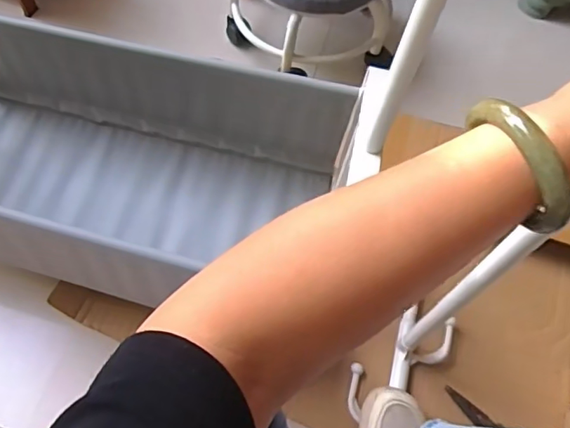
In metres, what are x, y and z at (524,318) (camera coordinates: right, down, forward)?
(0.387, 0.169, 0.926)

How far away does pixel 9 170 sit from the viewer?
85.9 centimetres

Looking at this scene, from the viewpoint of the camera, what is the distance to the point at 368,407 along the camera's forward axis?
2.576 feet

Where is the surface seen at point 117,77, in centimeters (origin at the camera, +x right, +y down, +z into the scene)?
(-28.5, -23.0, 82.1)

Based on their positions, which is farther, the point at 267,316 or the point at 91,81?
the point at 91,81

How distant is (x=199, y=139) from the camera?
914mm

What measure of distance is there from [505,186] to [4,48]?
83.9 cm

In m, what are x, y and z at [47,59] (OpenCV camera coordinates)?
(-0.405, -0.262, 0.807)

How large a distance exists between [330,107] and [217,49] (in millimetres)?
1058

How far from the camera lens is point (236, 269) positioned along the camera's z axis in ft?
0.800

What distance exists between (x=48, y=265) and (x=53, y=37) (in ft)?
1.202

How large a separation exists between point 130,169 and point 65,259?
245mm

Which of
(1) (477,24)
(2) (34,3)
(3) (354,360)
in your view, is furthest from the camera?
(1) (477,24)

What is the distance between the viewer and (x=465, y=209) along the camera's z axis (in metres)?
0.240

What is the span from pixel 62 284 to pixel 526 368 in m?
0.757

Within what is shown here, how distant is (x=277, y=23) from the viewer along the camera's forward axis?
4.070ft

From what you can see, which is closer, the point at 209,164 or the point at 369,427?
the point at 369,427

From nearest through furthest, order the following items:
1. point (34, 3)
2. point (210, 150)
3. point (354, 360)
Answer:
point (354, 360)
point (210, 150)
point (34, 3)

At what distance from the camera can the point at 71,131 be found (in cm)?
90.8

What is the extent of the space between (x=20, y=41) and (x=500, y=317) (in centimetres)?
91.8

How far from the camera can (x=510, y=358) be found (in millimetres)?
893

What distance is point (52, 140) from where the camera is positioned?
0.903 m
